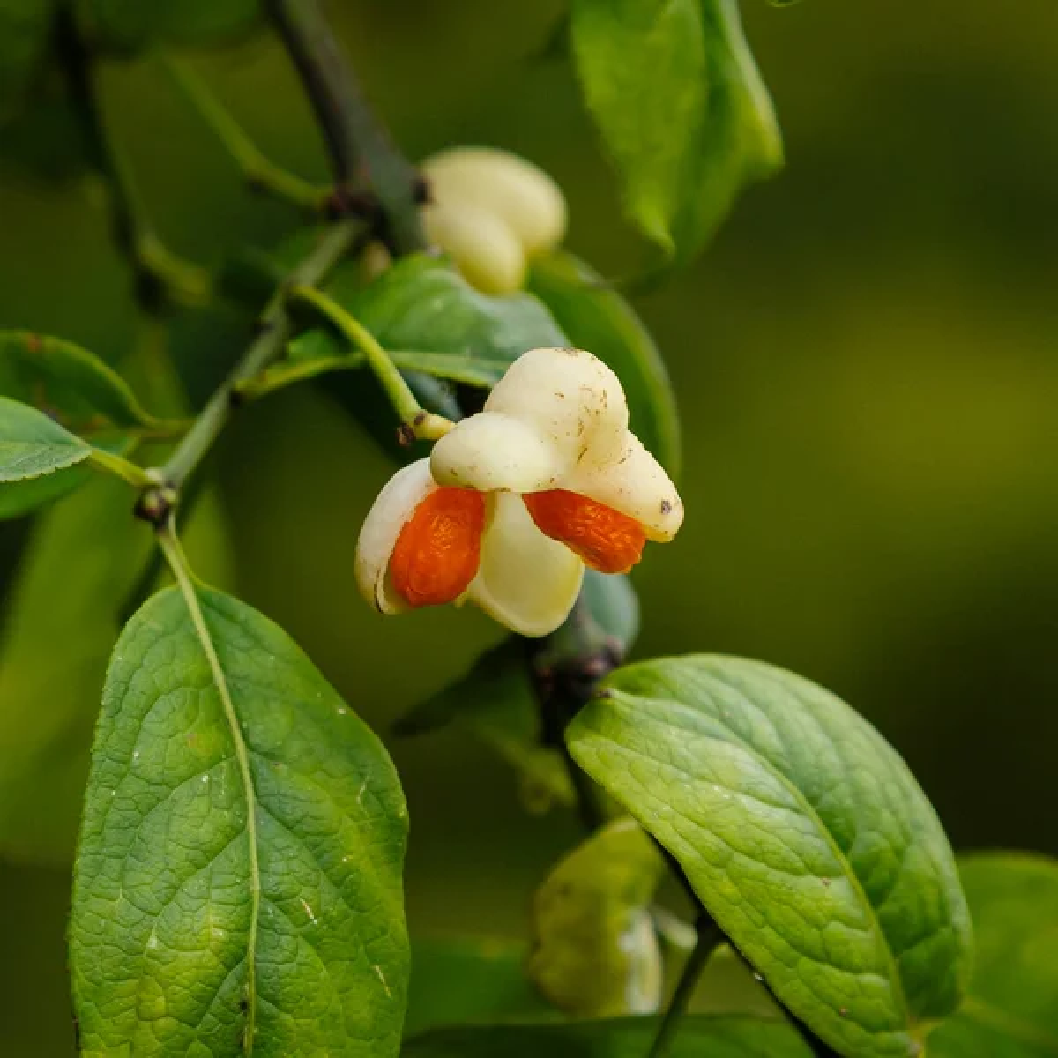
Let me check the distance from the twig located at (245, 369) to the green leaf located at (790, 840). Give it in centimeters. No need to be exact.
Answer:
4 centimeters
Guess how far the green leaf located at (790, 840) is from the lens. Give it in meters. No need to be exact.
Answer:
0.11 meters
